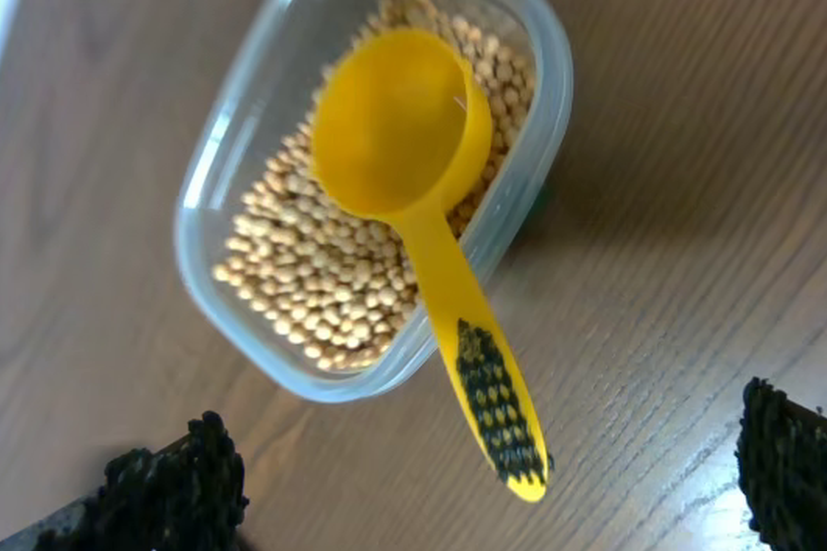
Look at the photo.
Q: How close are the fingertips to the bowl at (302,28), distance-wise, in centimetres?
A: Roughly 17.0 centimetres.
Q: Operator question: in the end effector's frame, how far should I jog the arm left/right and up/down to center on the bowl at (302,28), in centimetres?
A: Left: 6.5 centimetres; up: 7.7 centimetres.
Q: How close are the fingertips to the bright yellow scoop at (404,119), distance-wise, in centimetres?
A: Roughly 13.2 centimetres.
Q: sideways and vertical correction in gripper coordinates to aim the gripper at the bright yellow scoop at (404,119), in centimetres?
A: Left: 2.6 centimetres; up: 4.6 centimetres.
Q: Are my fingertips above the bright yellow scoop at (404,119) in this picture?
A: No.
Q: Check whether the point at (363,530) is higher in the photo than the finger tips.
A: No.
